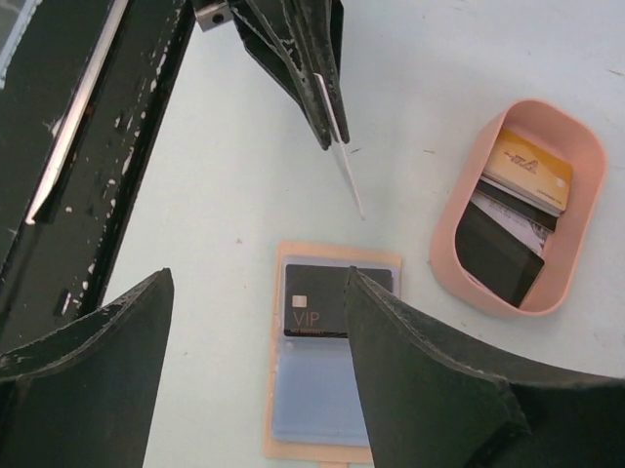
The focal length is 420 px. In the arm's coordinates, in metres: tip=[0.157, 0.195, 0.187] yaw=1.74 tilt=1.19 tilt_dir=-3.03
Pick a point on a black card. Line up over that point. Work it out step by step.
Black card: at (313, 283)
Going straight down, the gripper lands at: (223, 323)
Error right in the picture ≈ 0.067 m
Error up in the picture ≈ 0.030 m
Picture right, in the arm's axes = (cos(yaw), sin(yaw)) = (cos(1.74), sin(1.74)) = (-0.168, 0.986)
Picture up, in the arm's axes = (-sin(yaw), cos(yaw)) = (-0.986, -0.168)
Move = error right × picture right + error up × picture up = 0.067 × (-0.168, 0.986) + 0.030 × (-0.986, -0.168) = (-0.041, 0.061) m
Target = tip + move = (0.157, 0.195) + (-0.041, 0.061) = (0.116, 0.256) m
Length of the move = √((-0.041)² + 0.061²) = 0.073 m
Already lined up (within 0.02 m)? 0.073 ≥ 0.02, so no
